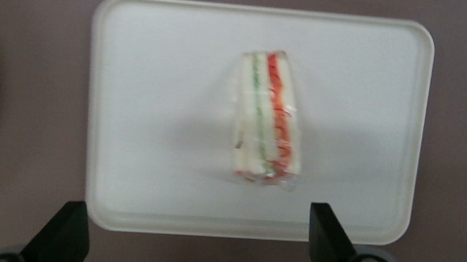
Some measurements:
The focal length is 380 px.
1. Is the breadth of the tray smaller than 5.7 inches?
Nope.
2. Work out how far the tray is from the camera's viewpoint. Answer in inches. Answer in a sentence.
The tray appears at a camera distance of 16.4 inches.
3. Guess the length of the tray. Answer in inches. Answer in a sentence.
From one end to the other, the tray is roughly 15.0 inches.
